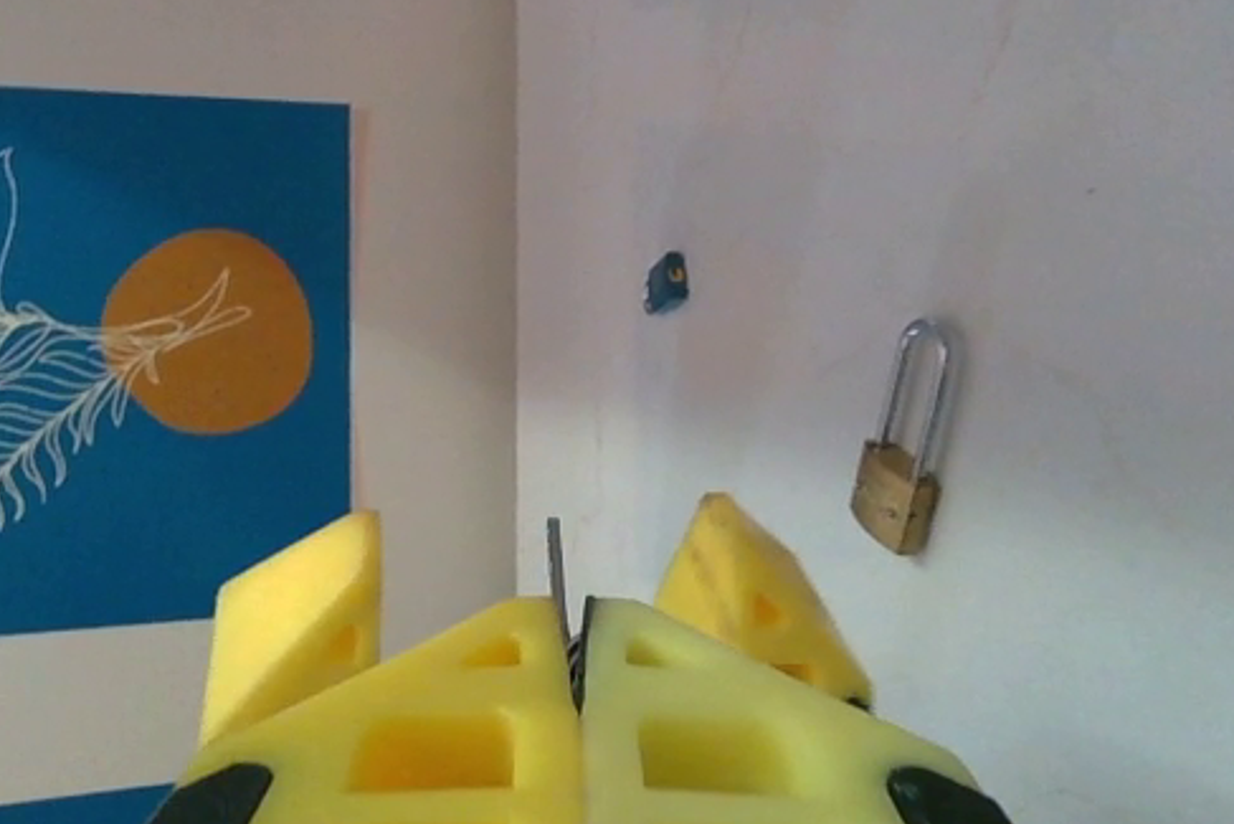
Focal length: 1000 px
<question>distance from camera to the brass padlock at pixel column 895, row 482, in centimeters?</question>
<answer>Approximately 31.2 cm.</answer>
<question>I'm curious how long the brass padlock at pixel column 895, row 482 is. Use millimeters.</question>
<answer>72 mm, roughly.</answer>
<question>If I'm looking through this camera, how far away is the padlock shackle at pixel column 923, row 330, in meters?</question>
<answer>Somewhere near 0.314 m.</answer>
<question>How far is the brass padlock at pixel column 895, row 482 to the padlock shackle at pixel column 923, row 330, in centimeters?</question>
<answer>Straight line: 4.9 cm.</answer>
